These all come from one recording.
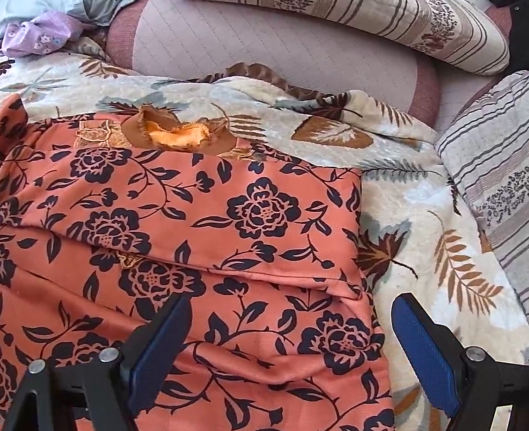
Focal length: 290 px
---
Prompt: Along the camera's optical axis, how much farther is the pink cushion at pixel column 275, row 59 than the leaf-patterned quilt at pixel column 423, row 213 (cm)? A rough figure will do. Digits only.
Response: 16

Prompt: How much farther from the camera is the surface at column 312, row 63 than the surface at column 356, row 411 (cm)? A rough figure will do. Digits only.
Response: 33

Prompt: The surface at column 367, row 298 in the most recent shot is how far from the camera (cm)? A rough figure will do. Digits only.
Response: 24

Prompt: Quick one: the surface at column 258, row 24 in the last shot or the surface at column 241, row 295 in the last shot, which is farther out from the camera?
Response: surface at column 258, row 24 in the last shot

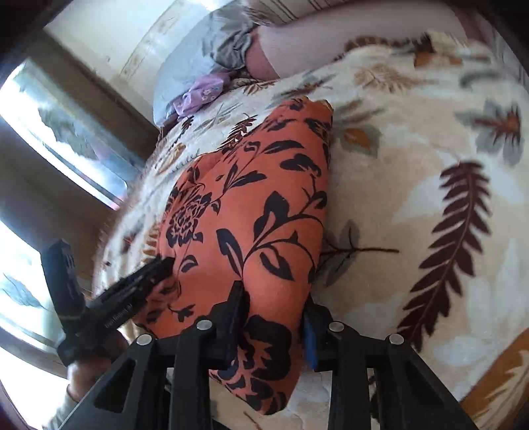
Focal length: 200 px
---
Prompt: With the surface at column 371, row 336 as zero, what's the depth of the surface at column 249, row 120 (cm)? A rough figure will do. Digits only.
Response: 27

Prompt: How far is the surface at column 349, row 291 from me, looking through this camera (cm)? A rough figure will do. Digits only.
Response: 13

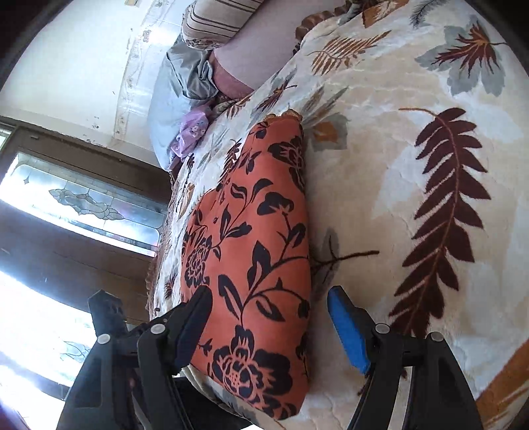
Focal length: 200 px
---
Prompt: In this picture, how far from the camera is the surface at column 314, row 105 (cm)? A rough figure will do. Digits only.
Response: 23

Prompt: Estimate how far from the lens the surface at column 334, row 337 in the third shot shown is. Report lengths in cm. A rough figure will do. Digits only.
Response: 12

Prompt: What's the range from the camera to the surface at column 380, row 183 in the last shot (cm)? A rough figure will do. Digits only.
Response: 14

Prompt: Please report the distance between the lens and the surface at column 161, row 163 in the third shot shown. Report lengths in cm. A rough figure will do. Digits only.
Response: 88

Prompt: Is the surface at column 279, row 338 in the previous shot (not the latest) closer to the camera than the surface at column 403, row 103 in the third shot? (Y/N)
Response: Y

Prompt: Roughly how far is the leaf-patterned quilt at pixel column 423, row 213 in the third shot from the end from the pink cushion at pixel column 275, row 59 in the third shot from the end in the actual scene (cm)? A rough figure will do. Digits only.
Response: 39

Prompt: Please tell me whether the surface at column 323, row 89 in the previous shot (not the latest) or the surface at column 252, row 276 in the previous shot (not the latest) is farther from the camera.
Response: surface at column 323, row 89 in the previous shot (not the latest)

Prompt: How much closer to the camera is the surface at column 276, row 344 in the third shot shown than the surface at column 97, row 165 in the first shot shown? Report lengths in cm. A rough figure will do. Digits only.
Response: 15

